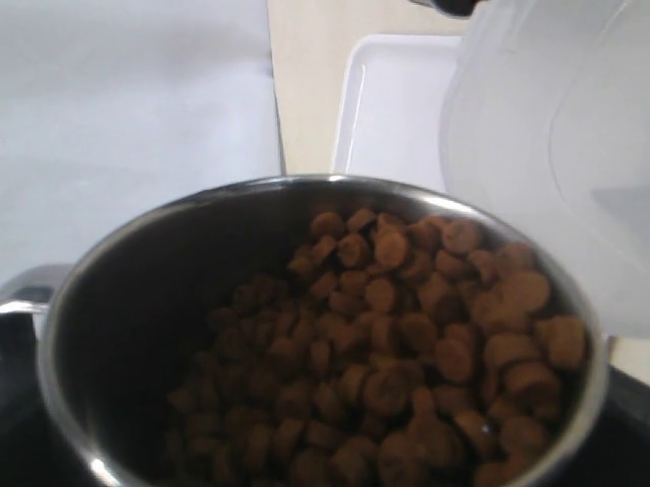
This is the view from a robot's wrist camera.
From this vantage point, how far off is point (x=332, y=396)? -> Around 75 mm.
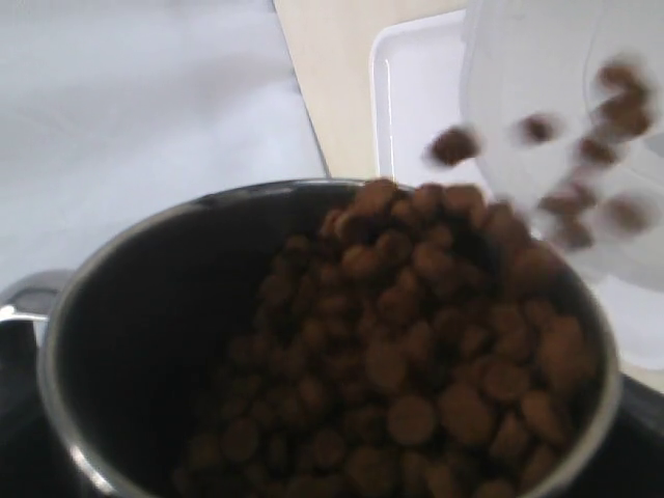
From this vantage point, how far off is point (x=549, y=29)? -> Around 125 mm.
